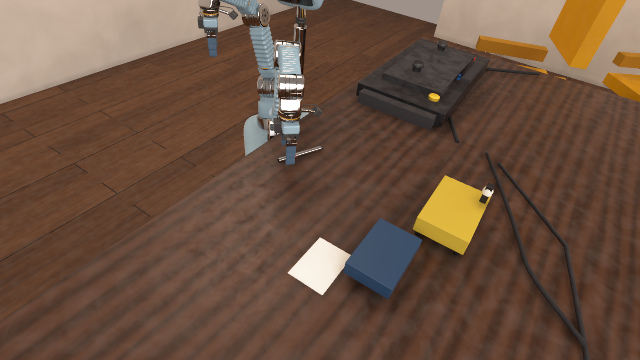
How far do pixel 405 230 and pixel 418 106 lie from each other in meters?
0.622

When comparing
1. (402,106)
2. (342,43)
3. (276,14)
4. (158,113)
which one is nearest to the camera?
(402,106)

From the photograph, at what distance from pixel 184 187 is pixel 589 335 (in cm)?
197.2

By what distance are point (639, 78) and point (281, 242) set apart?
10.044 feet

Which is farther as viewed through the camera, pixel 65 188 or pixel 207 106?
pixel 207 106

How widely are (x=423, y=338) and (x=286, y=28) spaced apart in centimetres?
416.2

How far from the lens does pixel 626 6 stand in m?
3.499

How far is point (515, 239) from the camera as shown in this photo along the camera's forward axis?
1048 mm

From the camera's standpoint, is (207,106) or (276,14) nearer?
(207,106)

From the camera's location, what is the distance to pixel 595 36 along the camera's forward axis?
1.983 meters

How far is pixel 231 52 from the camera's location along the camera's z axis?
12.114 ft

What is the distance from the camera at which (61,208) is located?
6.517ft

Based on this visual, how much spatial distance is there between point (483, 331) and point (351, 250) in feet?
1.140

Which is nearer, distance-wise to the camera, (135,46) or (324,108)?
(324,108)

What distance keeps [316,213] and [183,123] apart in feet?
6.461

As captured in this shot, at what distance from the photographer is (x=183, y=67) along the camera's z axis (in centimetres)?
335.1

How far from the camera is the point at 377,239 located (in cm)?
92.1

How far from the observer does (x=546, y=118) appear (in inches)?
63.38

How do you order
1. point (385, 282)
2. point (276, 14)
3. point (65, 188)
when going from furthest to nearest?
1. point (276, 14)
2. point (65, 188)
3. point (385, 282)

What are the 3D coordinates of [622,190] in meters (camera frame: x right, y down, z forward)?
(1.027, 0.036, 1.269)

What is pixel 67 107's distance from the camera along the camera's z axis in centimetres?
270.3

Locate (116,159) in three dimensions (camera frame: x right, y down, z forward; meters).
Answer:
(-1.266, -0.128, 2.325)

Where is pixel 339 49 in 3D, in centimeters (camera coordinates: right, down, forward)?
(20.9, -140.1, 401.3)
